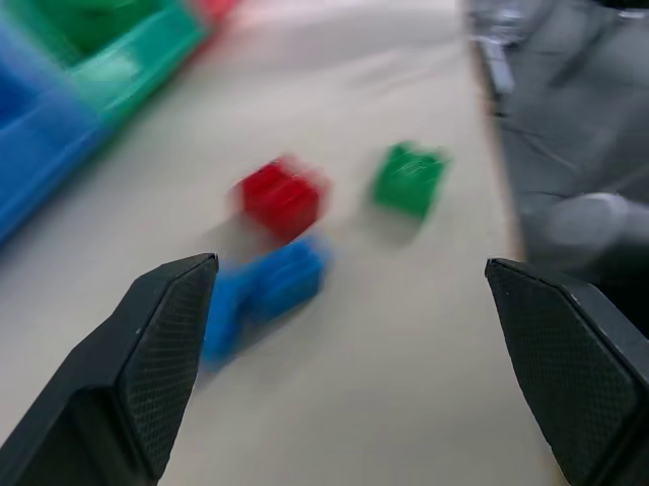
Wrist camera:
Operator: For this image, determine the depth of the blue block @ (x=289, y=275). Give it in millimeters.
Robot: 158 millimeters
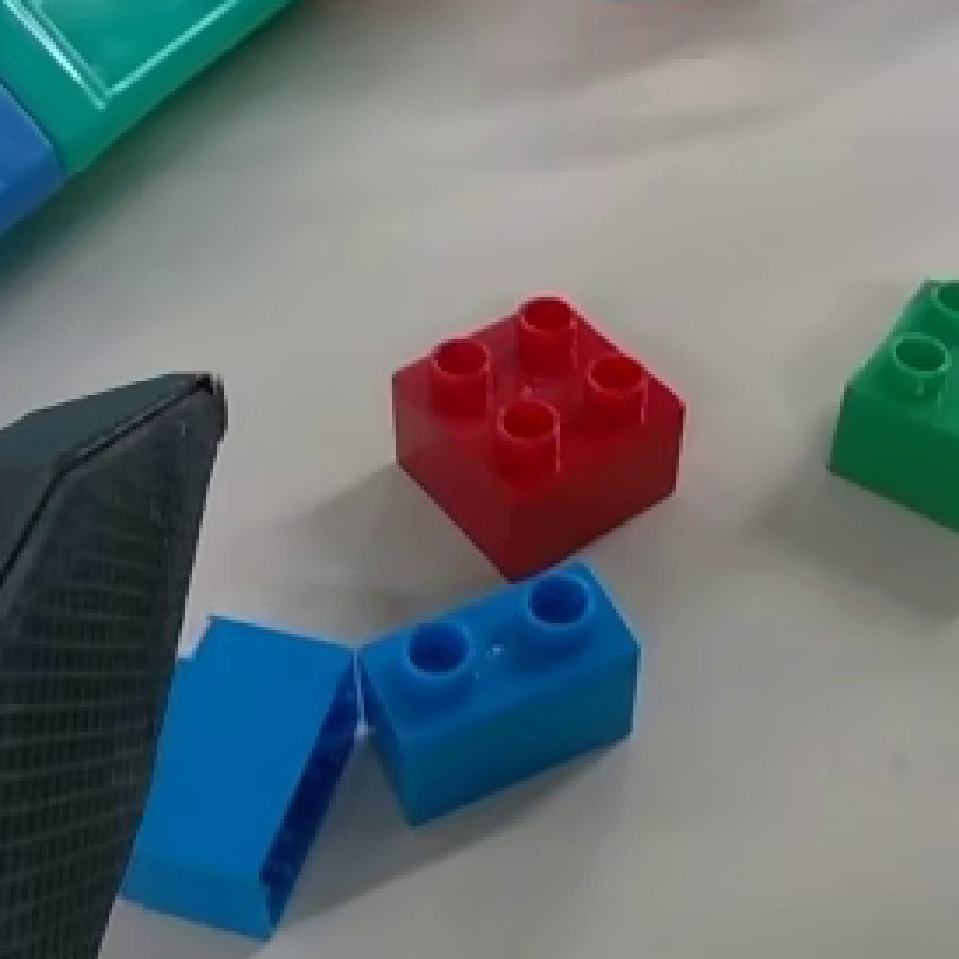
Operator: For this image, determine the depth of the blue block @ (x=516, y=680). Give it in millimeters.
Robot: 170 millimeters
